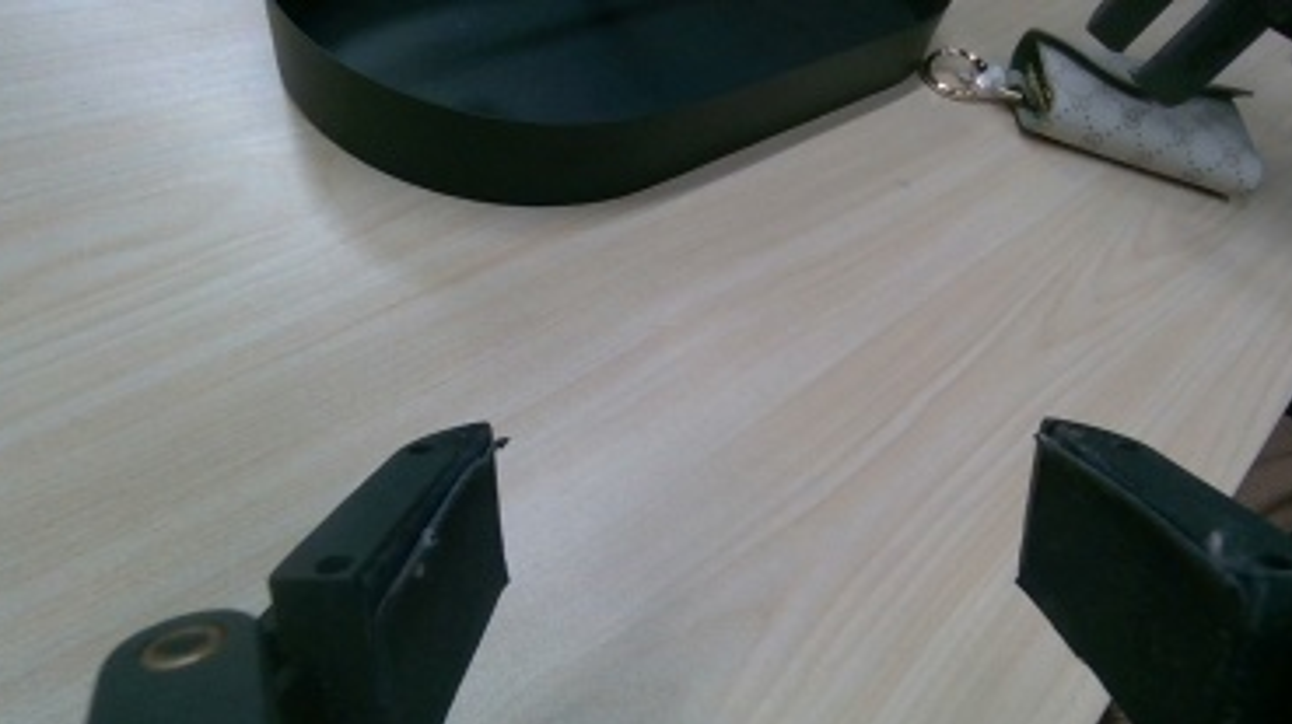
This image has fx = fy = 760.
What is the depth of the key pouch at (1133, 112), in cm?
32.3
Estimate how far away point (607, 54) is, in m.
0.286
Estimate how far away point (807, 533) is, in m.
0.188
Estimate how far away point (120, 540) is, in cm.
15.0
